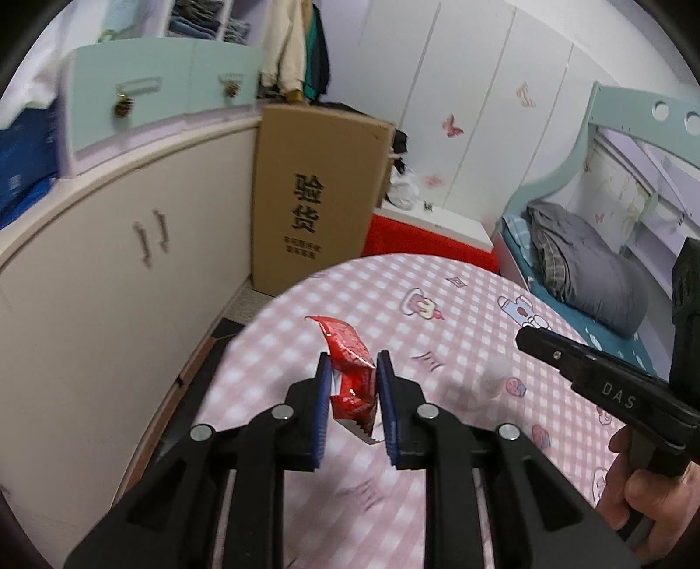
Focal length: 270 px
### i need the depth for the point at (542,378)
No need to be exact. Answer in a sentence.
Judging by eye, the point at (542,378) is 26 cm from the camera.

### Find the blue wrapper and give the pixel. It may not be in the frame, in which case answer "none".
none

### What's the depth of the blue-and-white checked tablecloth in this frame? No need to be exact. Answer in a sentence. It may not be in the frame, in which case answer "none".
none

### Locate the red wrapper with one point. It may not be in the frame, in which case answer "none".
(351,375)

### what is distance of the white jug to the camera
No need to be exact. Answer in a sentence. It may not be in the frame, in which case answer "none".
none

